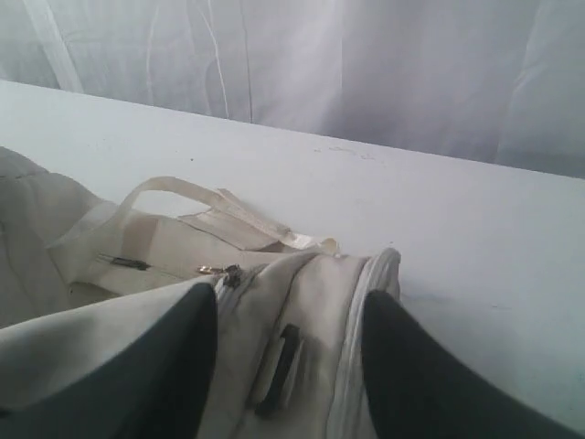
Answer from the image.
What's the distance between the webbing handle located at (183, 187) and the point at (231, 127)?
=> 17.7cm
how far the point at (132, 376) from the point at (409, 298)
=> 43.3cm
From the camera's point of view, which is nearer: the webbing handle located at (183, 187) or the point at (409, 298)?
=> the point at (409, 298)
